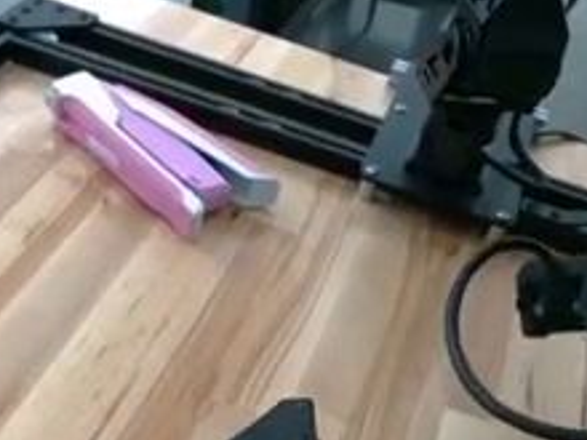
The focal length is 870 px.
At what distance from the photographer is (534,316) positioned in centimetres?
48.5

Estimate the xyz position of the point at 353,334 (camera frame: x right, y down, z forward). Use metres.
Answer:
(0.041, 0.076, 0.569)

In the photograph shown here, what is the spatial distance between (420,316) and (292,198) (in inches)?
5.65

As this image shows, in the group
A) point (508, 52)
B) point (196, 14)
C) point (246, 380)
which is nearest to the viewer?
point (246, 380)

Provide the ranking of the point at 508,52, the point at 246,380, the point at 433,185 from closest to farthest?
the point at 246,380 < the point at 508,52 < the point at 433,185

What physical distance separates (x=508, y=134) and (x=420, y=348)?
0.211 m

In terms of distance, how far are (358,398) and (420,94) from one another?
0.338 metres

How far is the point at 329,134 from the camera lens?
0.724 metres

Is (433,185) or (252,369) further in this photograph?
(433,185)

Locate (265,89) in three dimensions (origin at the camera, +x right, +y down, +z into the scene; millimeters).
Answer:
(-21, -110, 753)

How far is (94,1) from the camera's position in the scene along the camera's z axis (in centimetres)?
82.8

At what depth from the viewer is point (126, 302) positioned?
55.6 centimetres

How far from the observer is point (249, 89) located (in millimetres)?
750

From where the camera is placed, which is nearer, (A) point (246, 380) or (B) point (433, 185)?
(A) point (246, 380)

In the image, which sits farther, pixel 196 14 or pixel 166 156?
pixel 196 14

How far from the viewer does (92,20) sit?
2.554 ft

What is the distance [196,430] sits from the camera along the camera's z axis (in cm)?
48.7

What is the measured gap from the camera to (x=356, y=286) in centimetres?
60.6

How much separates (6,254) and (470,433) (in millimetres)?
314

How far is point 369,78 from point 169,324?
371 mm

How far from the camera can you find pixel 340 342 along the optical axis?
0.560 meters

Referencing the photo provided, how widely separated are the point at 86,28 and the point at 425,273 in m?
0.366

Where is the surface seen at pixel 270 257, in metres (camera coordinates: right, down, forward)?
(-0.014, 0.027, 0.613)
